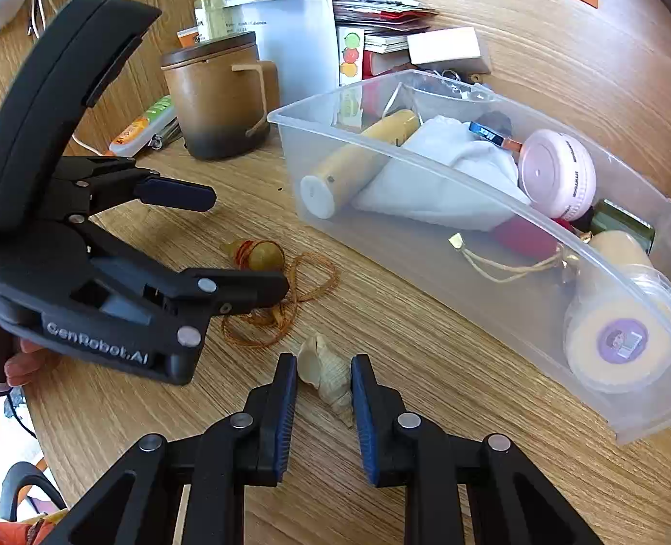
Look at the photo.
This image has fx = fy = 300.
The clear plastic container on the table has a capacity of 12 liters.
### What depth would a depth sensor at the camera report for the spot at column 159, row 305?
87 mm

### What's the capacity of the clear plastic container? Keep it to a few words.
12 liters

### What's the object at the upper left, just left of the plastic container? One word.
Mug

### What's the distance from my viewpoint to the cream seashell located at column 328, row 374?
113 mm

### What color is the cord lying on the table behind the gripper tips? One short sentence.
The cord is orange-brown.

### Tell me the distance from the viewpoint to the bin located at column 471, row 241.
108 mm

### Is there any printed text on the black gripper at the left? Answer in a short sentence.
Yes, there is text printed on it.

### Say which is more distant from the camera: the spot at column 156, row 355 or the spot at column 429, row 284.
the spot at column 429, row 284

